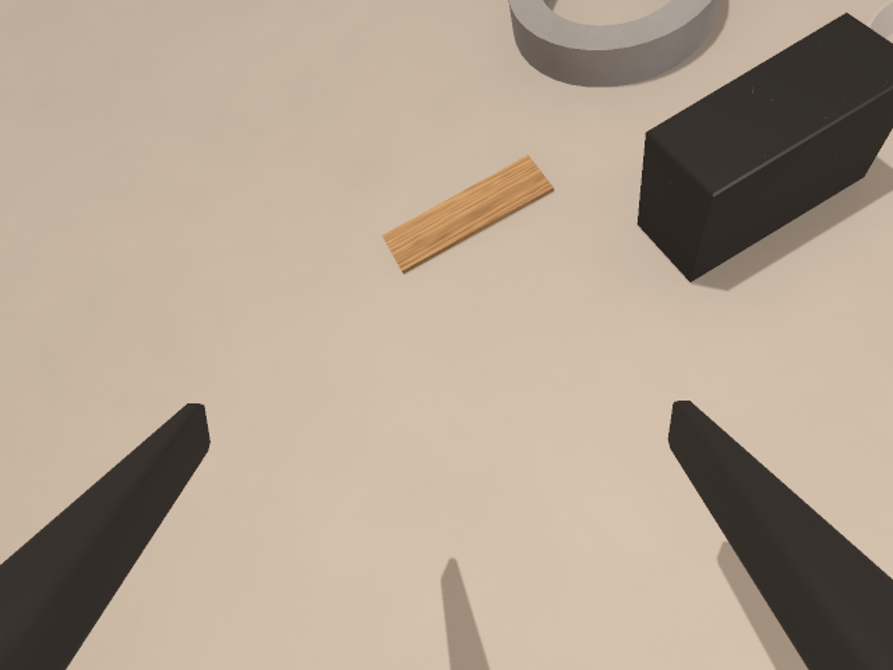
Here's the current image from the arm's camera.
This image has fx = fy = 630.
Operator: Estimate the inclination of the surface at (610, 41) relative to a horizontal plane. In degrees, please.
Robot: 0
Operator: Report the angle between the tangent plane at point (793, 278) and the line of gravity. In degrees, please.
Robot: 90
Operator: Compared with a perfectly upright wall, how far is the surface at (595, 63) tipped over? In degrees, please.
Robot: 0
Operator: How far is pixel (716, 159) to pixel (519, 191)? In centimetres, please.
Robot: 10.5
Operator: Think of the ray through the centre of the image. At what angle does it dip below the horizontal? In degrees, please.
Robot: 62
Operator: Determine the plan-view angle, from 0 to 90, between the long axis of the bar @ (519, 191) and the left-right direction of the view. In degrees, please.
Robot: 26
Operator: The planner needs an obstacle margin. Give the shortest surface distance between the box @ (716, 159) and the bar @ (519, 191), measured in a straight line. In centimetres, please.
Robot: 4.4
